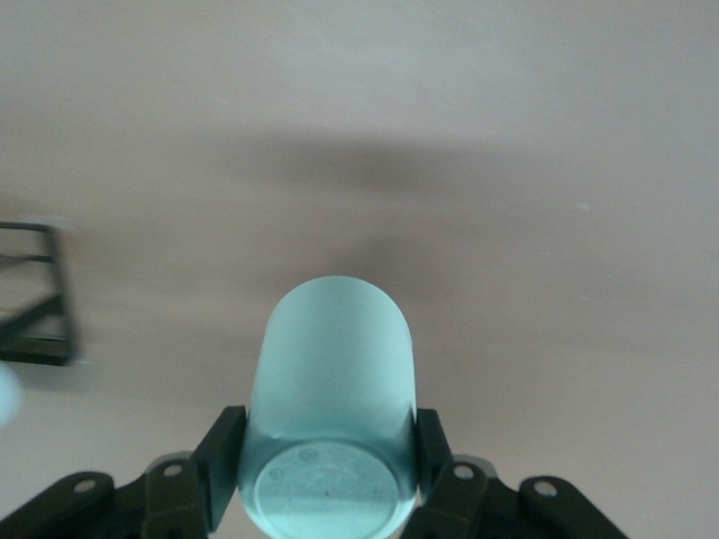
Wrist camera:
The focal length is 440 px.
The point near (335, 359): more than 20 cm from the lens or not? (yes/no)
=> No
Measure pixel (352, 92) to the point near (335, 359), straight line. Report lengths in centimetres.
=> 22.8
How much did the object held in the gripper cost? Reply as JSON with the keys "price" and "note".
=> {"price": null, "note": "The photo doesn't show what the held object cost."}
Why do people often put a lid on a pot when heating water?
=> A lid keeps heat in, so the water boils sooner.
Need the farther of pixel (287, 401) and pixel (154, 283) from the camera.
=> pixel (154, 283)
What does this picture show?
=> A black gripper holds a pale mint cup above a plain, light surface, with part of a black rack-like frame at the left edge.
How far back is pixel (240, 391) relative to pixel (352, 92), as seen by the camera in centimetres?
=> 10.1
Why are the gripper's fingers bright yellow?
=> They aren't yellow; the gripper's fingers are black.
